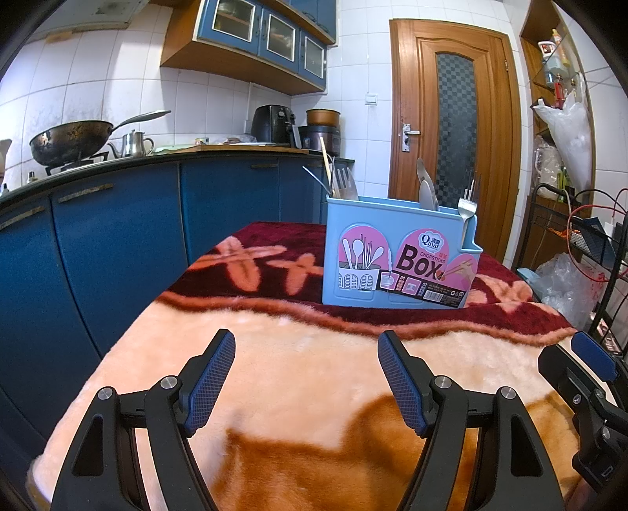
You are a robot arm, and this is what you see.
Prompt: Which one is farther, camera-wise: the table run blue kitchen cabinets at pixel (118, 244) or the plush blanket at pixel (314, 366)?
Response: table run blue kitchen cabinets

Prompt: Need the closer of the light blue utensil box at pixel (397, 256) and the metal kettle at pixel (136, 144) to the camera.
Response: light blue utensil box

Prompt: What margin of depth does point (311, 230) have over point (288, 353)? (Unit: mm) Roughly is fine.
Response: 327

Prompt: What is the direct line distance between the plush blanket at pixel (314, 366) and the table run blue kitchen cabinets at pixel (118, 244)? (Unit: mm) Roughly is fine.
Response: 585

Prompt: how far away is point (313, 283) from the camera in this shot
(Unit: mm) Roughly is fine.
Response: 307

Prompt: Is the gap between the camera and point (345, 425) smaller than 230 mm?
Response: yes

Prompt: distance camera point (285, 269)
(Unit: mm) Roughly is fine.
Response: 337

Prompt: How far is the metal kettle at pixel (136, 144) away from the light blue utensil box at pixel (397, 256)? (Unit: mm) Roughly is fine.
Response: 1059

